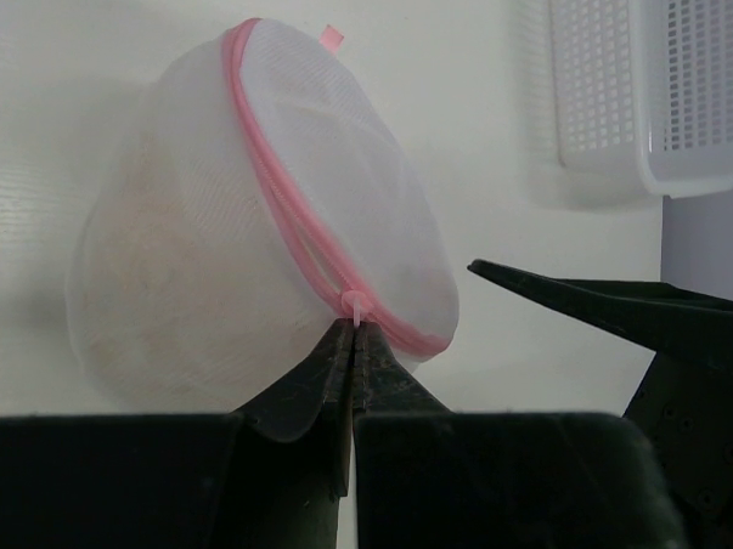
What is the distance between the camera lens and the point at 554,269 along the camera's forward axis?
1.657 ft

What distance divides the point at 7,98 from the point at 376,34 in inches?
9.67

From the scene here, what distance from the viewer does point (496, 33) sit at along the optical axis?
0.443 metres

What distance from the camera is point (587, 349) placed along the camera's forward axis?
0.544 metres

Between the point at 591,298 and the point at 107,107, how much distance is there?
266 millimetres

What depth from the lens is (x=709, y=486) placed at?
138 millimetres

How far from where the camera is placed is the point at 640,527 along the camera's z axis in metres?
0.028

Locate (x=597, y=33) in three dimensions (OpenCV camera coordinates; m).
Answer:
(0.212, -0.222, 0.431)

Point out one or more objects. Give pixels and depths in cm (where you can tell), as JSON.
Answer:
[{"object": "tan-beige fabric bra", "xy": [142, 284]}, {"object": "rounded white mesh laundry bag", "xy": [348, 164]}, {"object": "white table", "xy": [494, 126], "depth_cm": 44.5}]

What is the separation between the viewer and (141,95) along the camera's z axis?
0.903ft

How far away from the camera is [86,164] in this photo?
261 millimetres

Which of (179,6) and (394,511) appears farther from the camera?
(179,6)

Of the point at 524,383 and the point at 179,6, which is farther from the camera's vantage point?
the point at 524,383

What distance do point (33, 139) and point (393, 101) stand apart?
243 millimetres

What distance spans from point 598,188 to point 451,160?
238 mm

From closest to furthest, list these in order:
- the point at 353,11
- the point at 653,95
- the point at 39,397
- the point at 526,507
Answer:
1. the point at 526,507
2. the point at 39,397
3. the point at 353,11
4. the point at 653,95

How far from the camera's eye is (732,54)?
53.4 centimetres

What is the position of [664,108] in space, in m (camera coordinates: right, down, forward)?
(0.376, -0.209, 0.589)
